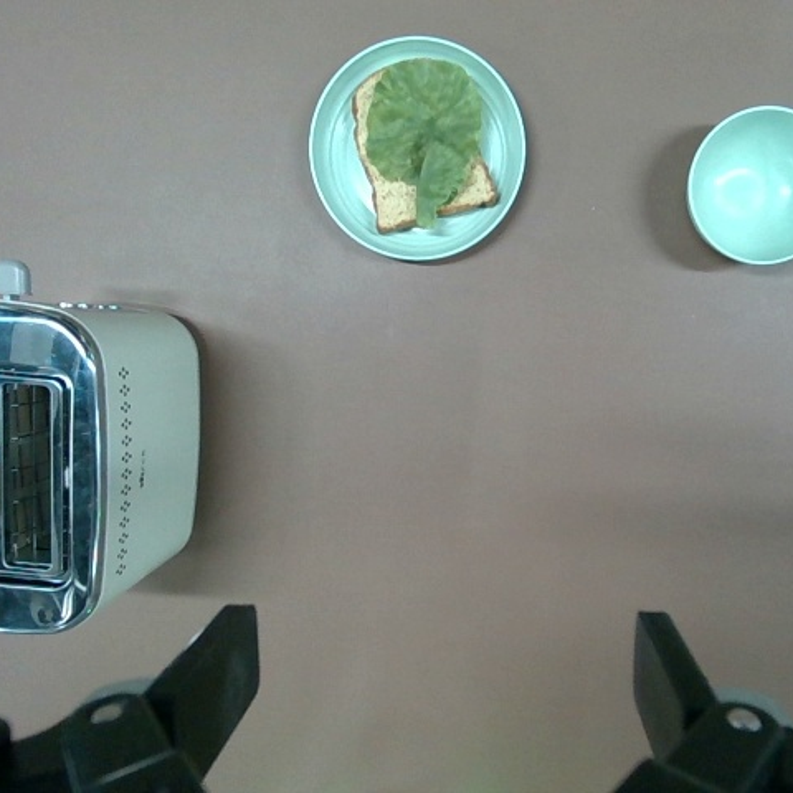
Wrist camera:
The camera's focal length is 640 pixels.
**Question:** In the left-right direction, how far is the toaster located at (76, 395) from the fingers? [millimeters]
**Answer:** left: 286

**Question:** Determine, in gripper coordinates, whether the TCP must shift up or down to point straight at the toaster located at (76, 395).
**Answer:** up

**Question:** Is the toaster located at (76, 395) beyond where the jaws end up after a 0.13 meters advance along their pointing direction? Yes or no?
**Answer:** yes

